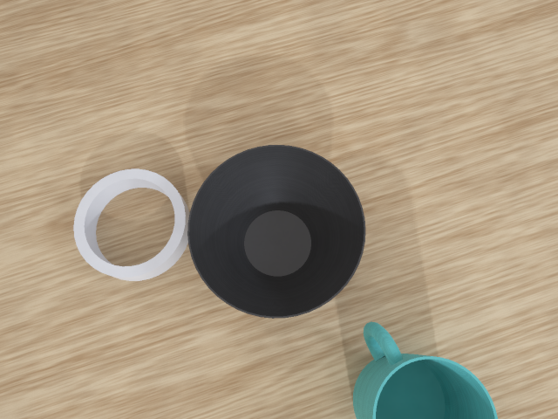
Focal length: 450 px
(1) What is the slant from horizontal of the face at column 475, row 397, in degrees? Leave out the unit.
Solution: 90
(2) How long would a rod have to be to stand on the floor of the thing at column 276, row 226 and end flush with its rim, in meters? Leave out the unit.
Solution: 0.058
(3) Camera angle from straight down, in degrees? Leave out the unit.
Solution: 16
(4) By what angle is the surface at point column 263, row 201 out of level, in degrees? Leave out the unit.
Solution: 54
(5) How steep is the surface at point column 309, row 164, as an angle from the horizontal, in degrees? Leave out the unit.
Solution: 63
